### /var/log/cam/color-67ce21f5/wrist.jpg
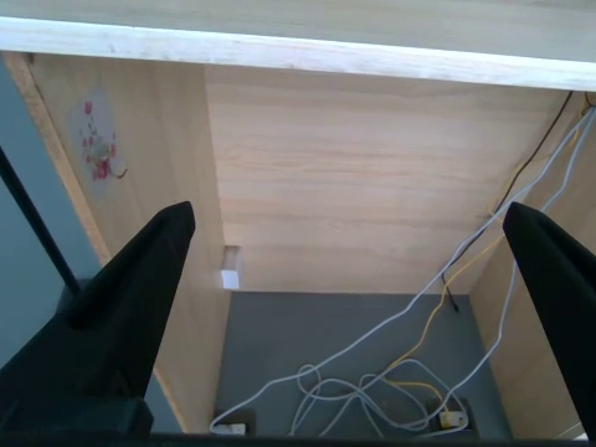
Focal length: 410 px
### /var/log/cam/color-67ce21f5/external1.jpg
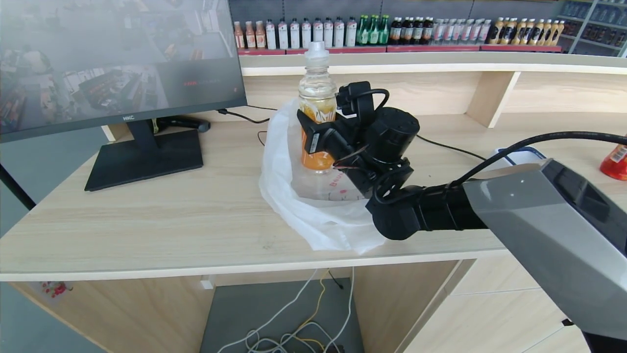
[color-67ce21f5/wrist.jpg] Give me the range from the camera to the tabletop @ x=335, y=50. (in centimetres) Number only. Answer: 21.7
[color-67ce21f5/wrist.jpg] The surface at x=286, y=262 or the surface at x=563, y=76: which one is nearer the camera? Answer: surface at x=563, y=76
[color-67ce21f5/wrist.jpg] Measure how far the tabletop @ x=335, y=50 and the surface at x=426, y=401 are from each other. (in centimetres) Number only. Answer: 104.4
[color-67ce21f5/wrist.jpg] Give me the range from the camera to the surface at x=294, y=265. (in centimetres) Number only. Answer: 115.3
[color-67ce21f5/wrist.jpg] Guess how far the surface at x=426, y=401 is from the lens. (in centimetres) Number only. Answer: 105.1
